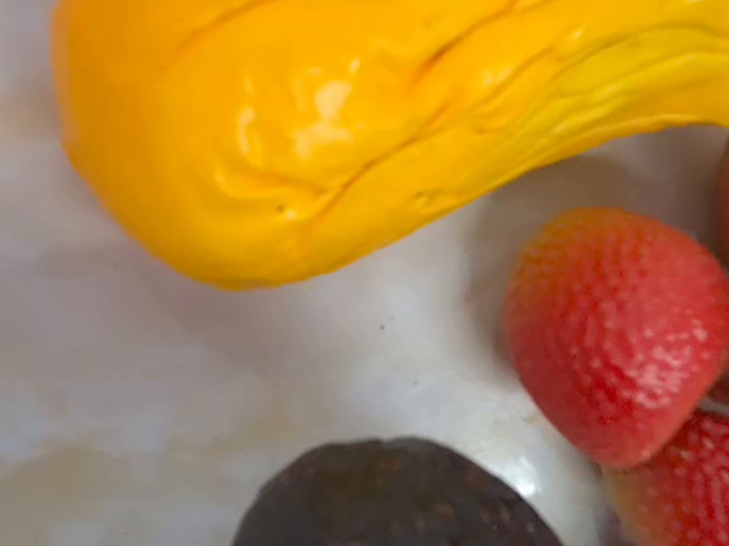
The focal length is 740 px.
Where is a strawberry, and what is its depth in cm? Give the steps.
Position in the image: (623, 301)
Endpoints: (526, 246), (699, 400)
Size in pixels = √((699 - 526)² + (400 - 246)²) = 232 px
Real size ≈ 3.5 cm
Depth = focal length × real size / size in pixels = 740 × 3.5 / 232 = 11.2 cm
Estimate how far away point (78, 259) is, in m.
0.109
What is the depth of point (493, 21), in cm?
8.8
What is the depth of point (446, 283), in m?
0.132
